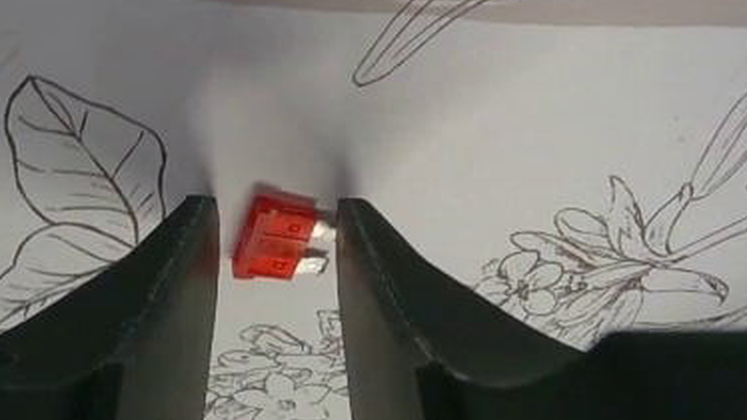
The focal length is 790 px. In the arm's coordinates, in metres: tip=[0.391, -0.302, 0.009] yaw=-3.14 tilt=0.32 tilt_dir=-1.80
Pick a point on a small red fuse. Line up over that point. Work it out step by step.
Small red fuse: pixel (288, 235)
Spot straight below the gripper: (249, 211)
Error right in the picture ≈ 0.008 m
Error up in the picture ≈ -0.006 m
Picture right, in the arm's axes = (cos(yaw), sin(yaw)) = (cos(-3.14), sin(-3.14)) = (-1.000, -0.002)
Picture up, in the arm's axes = (-sin(yaw), cos(yaw)) = (0.002, -1.000)
Move = error right × picture right + error up × picture up = 0.008 × (-1.000, -0.002) + (-0.006) × (0.002, -1.000) = (-0.008, 0.006) m
New position = tip + move = (0.391, -0.302) + (-0.008, 0.006) = (0.383, -0.296) m
Distance to move = √((-0.008)² + 0.006²) = 0.010 m
Lined up already (within 0.02 m)? 0.010 < 0.02, so yes
